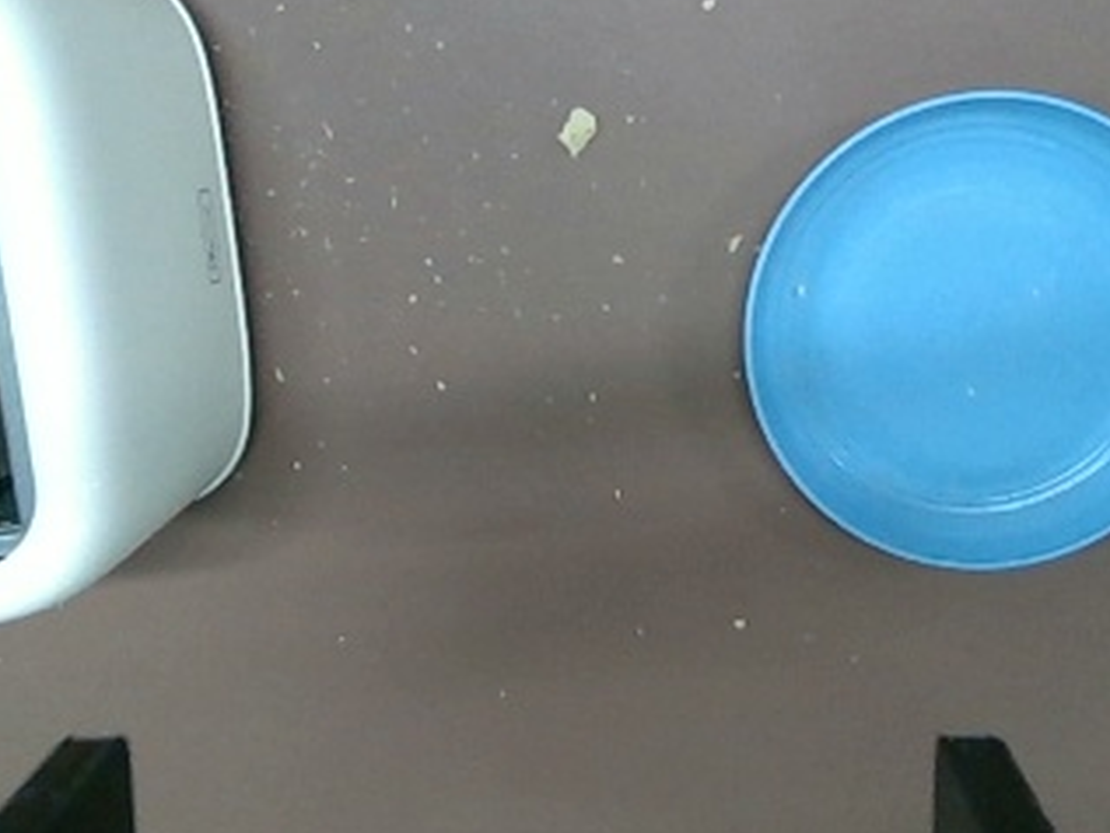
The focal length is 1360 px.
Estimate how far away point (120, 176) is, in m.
0.455
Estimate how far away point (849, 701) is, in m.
0.597
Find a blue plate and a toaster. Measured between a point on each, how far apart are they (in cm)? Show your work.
Blue plate: at (989, 309), depth ≈ 56.6 cm
Toaster: at (1, 99), depth ≈ 41.0 cm
Gap in the image plane ≈ 34.8 cm
Depth gap = 56.6 - 41.0 = 15.6 cm
Distance = √(gap in the image plane² + depth gap²) = √(34.8² + 15.6²) = 38.1 cm
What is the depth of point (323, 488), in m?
0.589
